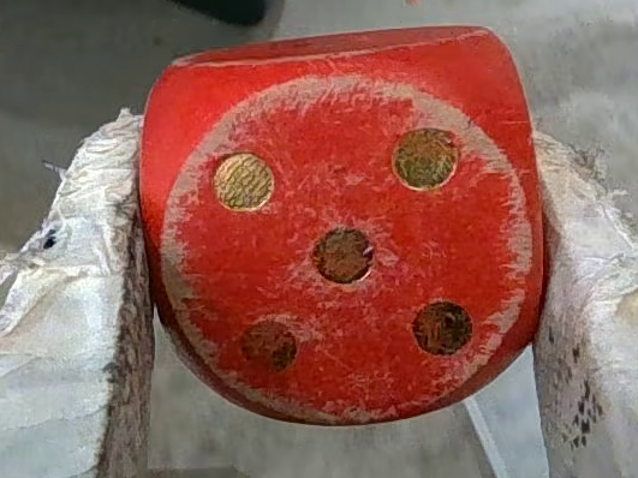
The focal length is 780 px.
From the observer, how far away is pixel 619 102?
2.572 ft

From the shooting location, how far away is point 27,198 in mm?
770

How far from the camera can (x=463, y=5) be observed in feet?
2.73

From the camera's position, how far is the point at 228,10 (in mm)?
817

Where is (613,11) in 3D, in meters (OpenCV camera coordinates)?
(0.308, -0.240, 0.825)

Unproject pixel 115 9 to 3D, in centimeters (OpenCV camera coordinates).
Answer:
(-23.2, -26.1, 85.6)

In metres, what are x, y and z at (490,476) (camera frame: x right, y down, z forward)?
(0.140, 0.195, 0.662)

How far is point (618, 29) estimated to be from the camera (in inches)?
32.14

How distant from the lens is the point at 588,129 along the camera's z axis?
771 mm

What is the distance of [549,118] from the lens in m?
0.78

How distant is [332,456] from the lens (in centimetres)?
67.1

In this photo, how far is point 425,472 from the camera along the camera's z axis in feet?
2.18
